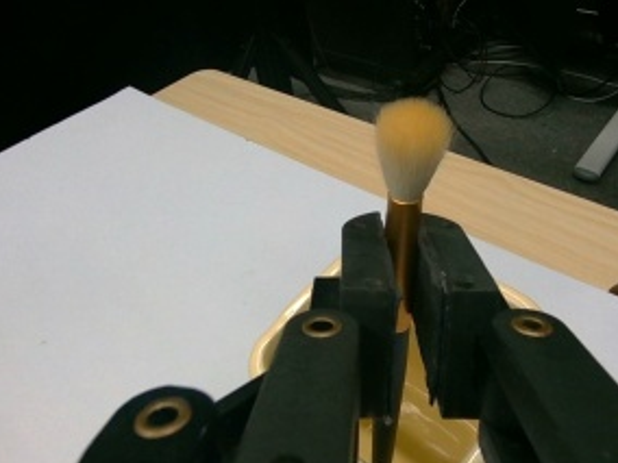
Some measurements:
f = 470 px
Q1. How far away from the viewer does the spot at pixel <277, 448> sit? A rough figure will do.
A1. It's about 5 cm away.

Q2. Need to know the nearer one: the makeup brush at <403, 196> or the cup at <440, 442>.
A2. The makeup brush is closer to the camera.

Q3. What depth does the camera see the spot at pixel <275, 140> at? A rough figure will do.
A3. Estimated at 47 cm.

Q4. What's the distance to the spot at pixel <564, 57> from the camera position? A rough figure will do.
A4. It's about 162 cm away.

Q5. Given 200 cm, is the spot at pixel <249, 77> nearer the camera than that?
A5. yes

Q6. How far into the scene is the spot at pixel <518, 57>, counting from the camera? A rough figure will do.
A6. It's roughly 168 cm from the lens.

